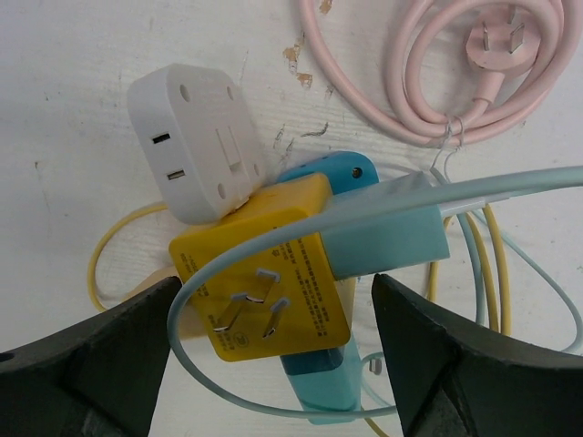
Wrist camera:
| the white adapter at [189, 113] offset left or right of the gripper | Left by 2.9 cm |
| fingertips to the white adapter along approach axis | 2.8 cm |
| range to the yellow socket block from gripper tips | 1.3 cm |
